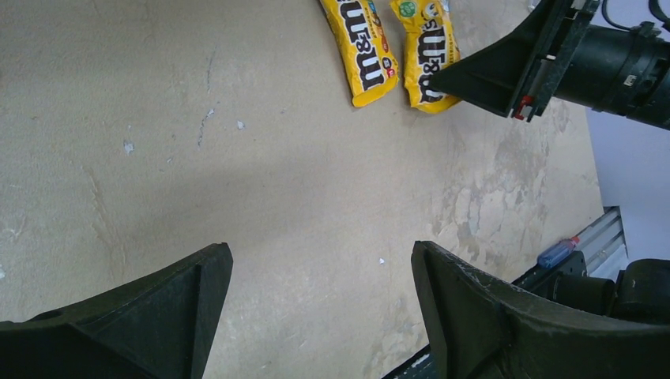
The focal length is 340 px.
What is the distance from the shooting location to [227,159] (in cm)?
23.2

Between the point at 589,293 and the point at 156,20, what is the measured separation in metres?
0.516

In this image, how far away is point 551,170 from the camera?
1.641 ft

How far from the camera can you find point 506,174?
429 millimetres

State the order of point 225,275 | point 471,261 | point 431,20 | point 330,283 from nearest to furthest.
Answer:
point 225,275 < point 330,283 < point 431,20 < point 471,261

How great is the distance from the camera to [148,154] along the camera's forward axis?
0.670 feet

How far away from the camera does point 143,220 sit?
0.200m

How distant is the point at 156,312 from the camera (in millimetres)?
87

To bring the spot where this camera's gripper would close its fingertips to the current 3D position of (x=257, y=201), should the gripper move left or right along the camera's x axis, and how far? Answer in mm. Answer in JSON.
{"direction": "left", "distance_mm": 51}

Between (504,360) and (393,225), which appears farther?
(393,225)

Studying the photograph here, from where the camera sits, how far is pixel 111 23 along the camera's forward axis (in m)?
0.198

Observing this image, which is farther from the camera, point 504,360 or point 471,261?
point 471,261

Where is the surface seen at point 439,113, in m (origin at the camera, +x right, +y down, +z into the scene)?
(0.107, -0.085, 0.363)

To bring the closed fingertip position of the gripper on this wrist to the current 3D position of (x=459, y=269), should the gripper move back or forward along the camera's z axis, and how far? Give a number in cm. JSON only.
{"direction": "back", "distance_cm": 4.3}

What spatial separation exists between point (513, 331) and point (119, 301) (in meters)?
0.090

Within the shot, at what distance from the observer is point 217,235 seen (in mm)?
224

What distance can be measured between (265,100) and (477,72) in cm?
18.5

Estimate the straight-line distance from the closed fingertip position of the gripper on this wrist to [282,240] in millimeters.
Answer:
108

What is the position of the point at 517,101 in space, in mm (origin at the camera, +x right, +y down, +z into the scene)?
(146, -75, 277)

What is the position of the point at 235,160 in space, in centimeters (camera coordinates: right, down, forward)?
(-7.2, -2.2, 23.4)

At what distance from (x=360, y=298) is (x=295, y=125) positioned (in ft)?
0.500

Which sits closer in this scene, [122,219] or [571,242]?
[122,219]

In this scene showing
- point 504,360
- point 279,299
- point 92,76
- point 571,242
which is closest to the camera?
point 504,360

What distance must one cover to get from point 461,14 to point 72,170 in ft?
1.367

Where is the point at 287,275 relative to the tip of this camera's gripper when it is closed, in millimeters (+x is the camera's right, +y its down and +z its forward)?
(-31, 36, 102)

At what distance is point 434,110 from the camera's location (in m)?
0.336

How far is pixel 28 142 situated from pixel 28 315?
0.088m
